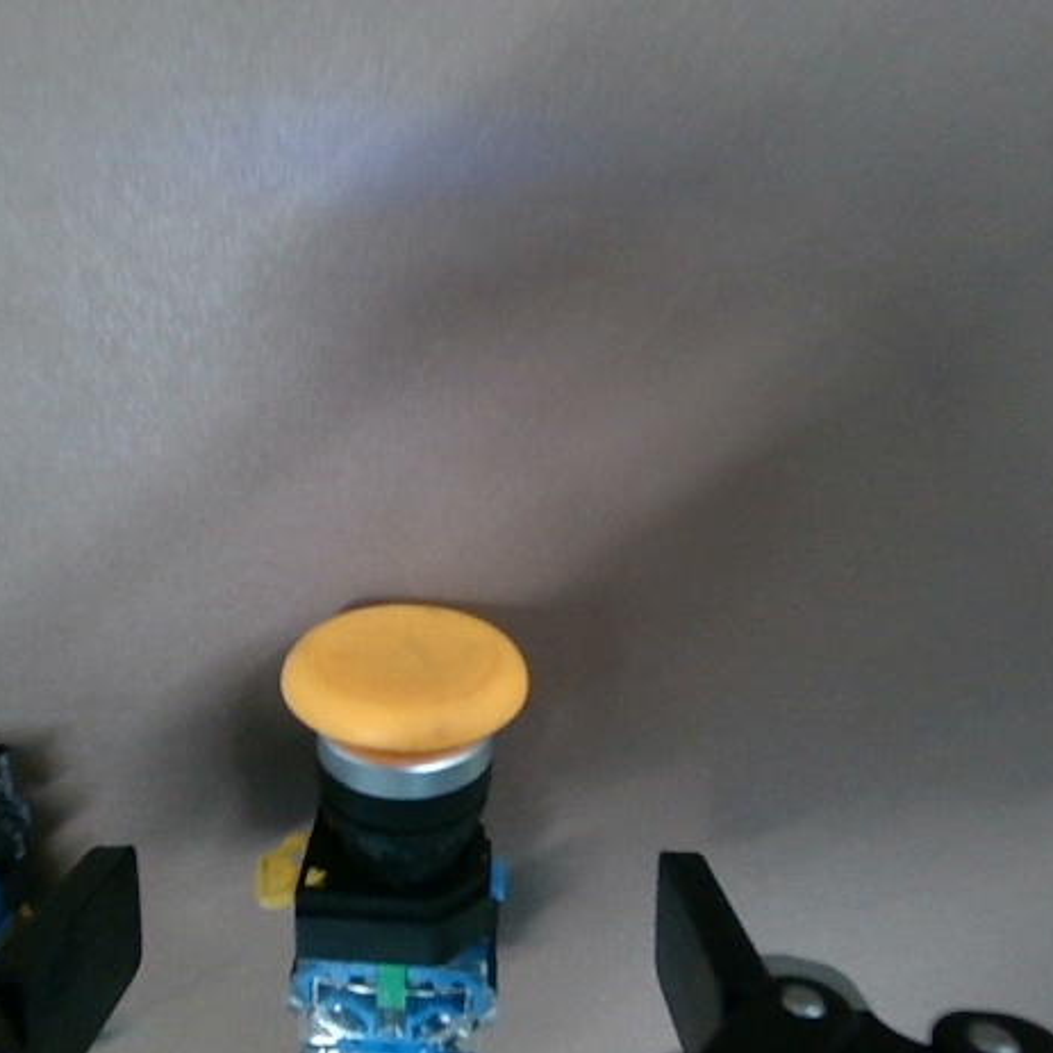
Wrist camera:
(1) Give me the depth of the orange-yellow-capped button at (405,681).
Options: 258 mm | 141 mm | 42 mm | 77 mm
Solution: 141 mm
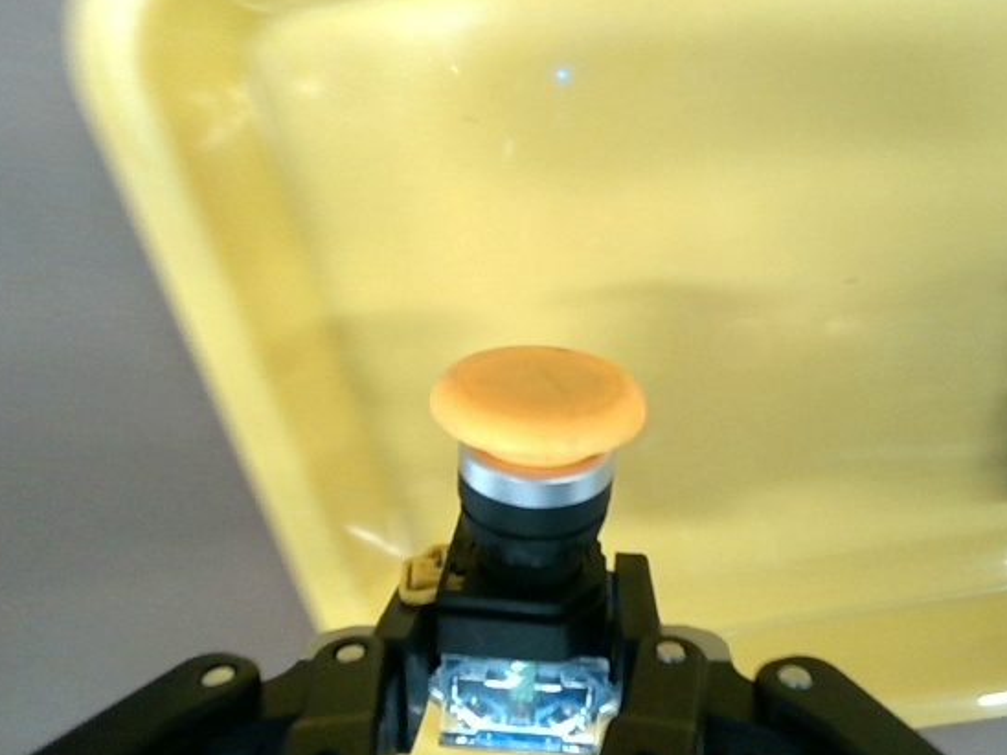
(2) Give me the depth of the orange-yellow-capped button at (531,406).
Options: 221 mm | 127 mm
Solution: 127 mm
